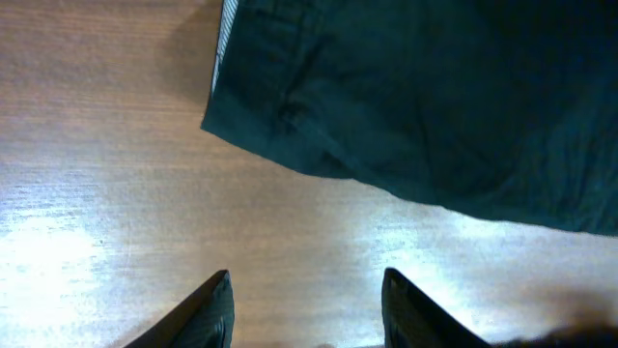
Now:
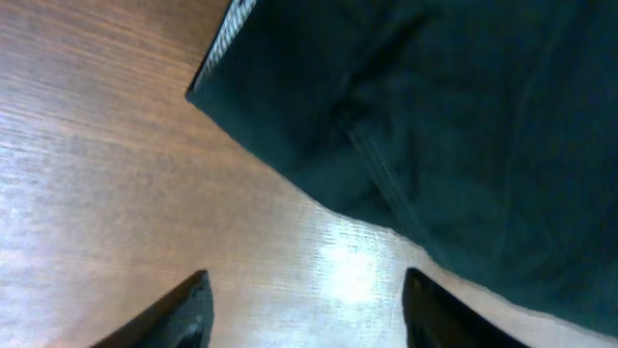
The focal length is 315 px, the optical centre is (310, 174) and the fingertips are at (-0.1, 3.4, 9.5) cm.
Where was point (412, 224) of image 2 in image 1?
[361, 170]
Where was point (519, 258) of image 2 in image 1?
[453, 178]
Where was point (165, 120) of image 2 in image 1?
[199, 148]
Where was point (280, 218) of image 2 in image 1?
[283, 192]
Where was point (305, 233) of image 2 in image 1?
[303, 198]
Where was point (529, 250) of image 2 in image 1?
[460, 171]
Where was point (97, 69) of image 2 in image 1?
[158, 129]
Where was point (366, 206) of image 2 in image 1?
[325, 166]
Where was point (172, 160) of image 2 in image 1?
[209, 170]
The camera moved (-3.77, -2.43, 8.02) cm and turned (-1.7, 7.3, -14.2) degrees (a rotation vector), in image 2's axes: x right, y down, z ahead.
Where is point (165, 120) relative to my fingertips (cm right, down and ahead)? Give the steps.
Match in image 1: (199, 148)
Lens distortion: small
Corrected for the turn = (199, 148) rotated by (1.7, -7.3, 14.2) degrees = (163, 104)
Parallax in y = 104 - 120 = -16 px
Pixels from centre = 104 - 174 = -70 px
Depth = (focal length × move down - pixels from centre × move ahead) / parallax = (315 × (-2.43) - (-70) × 8.02) / (-16) = (-765.45 - (-561.4)) / (-16) = -204.05 / (-16) = 12.8 cm
Right of the camera = (x - centre x) × depth / focal length = (165 - 310) × 12.8 / 315 = -5.9 cm
Down from the camera = (y - centre y) × depth / focal length = (120 - 174) × 12.8 / 315 = -2.2 cm
Offset = (right, down, depth) - fingertips = (-5.9, -2.2, 12.8) - (-0.1, 3.4, 9.5) = (-5.8, -5.6, 3.3) cm
Is that point where the fingertips would close? no
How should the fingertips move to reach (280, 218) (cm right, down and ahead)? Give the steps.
Match in image 1: (283, 192)
Lens distortion: small
Corrected for the turn = (283, 192) rotated by (1.7, -7.3, 14.2) degrees = (240, 171)
Parallax in y = 171 - 218 = -47 px
Pixels from centre = 171 - 174 = -3 px
Depth = (focal length × move down - pixels from centre × move ahead) / parallax = (315 × (-2.43) - (-3) × 8.02) / (-47) = (-765.45 - (-24.06)) / (-47) = -741.39 / (-47) = 15.8 cm
Right of the camera = (x - centre x) × depth / focal length = (280 - 310) × 15.8 / 315 = -1.5 cm
Down from the camera = (y - centre y) × depth / focal length = (218 - 174) × 15.8 / 315 = 2.2 cm
Offset = (right, down, depth) - fingertips = (-1.5, 2.2, 15.8) - (-0.1, 3.4, 9.5) = (-1.4, -1.2, 6.3) cm
Is that point where the fingertips would close? no
